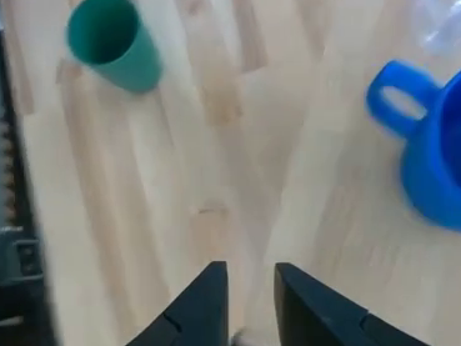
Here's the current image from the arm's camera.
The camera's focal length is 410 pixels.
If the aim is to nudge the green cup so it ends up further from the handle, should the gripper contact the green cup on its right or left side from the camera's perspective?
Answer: right
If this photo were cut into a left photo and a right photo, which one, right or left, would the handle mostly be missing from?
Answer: left
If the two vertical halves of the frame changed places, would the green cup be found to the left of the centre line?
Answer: no
